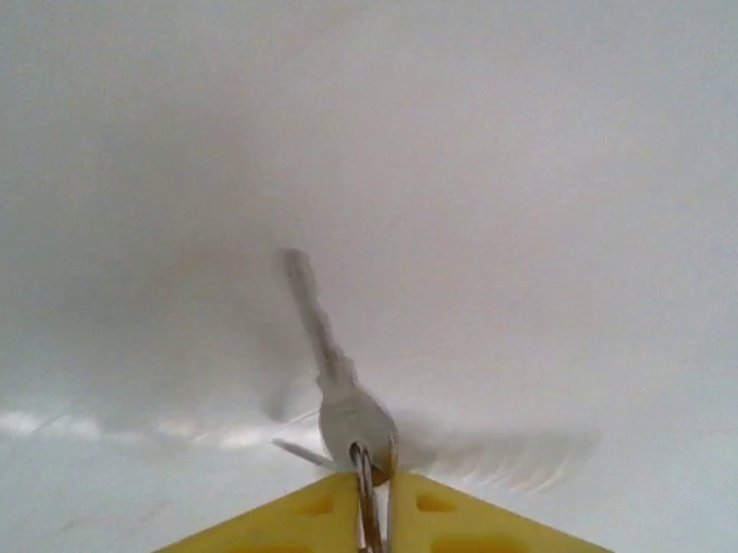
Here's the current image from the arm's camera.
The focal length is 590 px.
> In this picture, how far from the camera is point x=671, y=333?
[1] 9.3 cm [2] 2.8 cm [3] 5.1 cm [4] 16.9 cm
[4]
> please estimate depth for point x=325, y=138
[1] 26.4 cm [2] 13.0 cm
[2]
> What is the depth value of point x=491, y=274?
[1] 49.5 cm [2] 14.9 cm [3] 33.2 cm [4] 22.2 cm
[2]
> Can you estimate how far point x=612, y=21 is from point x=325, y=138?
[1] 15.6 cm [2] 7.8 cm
[2]
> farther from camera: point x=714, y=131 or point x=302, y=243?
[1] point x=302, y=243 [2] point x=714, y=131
[2]
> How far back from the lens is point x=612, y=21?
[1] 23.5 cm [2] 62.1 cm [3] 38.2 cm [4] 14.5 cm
[4]
